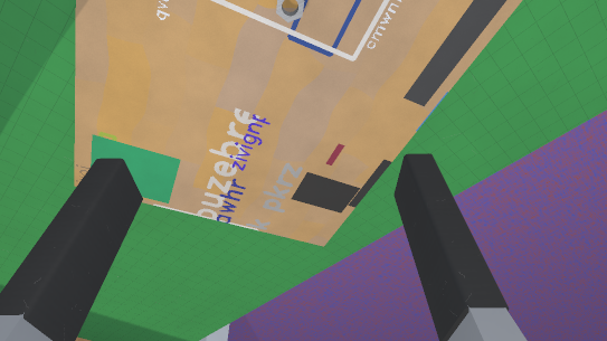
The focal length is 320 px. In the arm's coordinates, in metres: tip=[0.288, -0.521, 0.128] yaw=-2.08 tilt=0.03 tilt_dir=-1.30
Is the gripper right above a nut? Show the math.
Nut: pixel (294, 13)
Where the gripper would land: (277, 23)
Offset right in the picture ~ 0.012 m
Offset up in the picture ~ 0.008 m
Picture right, in the arm's axes = (cos(yaw), sin(yaw)) = (cos(-2.08), sin(-2.08)) = (-0.487, -0.873)
Picture up, in the arm's axes = (-sin(yaw), cos(yaw)) = (0.873, -0.487)
Move = offset right * picture right + offset up * picture up = 0.012 * (-0.487, -0.873) + 0.008 * (0.873, -0.487) = (0.001, -0.014) m
Goal = tip + move = (0.288, -0.521) + (0.001, -0.014) = (0.289, -0.535) m
Distance to move = sqrt(0.001**2 + (-0.014)**2) = 0.014 m
Lined up (within 0.02 m)? 0.014 < 0.02, so yes
